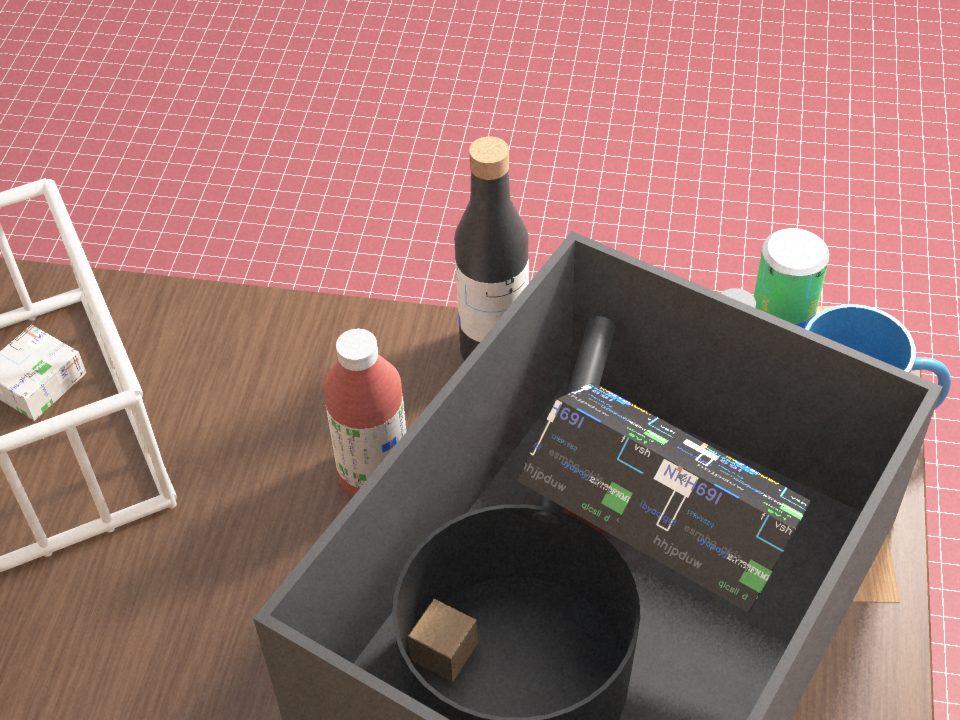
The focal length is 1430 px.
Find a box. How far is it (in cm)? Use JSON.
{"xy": [663, 492], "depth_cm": 93.4}
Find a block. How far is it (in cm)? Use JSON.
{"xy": [443, 639], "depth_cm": 102.9}
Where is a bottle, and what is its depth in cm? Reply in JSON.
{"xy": [362, 408], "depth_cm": 107.4}
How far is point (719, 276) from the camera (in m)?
2.170
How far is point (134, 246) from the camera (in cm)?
224.1
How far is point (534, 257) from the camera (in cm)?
220.5
